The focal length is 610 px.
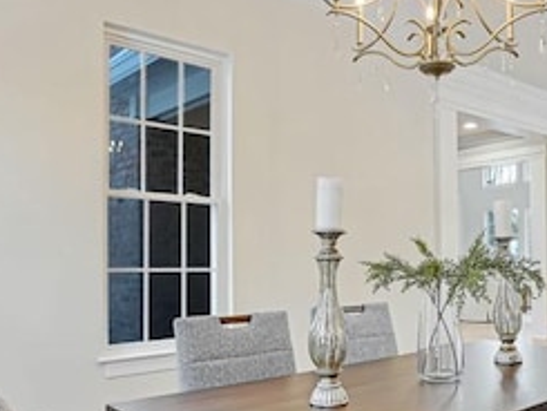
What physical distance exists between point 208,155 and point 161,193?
361mm

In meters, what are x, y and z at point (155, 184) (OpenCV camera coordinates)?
(-0.60, -0.10, 3.55)

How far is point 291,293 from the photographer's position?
3789mm

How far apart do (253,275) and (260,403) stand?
1952 millimetres

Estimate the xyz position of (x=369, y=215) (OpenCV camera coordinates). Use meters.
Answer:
(0.70, 0.08, 4.24)

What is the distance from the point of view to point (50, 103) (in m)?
3.18

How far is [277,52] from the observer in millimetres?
3913

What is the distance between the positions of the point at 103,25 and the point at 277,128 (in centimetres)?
108

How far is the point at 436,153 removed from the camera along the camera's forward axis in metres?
4.68

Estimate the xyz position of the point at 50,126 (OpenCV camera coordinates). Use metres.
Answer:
(-0.99, -0.35, 3.17)

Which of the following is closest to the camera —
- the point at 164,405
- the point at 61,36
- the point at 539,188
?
the point at 164,405

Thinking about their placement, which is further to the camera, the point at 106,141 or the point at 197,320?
the point at 106,141

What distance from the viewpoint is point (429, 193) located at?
4604 mm

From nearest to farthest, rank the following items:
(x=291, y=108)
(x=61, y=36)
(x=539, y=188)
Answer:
(x=61, y=36)
(x=291, y=108)
(x=539, y=188)

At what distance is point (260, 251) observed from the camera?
371 centimetres

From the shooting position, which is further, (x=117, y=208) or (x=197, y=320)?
(x=117, y=208)

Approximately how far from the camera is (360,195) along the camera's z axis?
420 cm

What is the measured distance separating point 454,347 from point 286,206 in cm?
206

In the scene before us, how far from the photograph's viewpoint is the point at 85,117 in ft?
10.7

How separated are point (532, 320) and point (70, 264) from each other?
19.5ft

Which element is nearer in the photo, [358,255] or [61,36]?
[61,36]

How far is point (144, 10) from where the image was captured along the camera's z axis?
347 cm

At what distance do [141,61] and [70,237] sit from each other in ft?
3.43
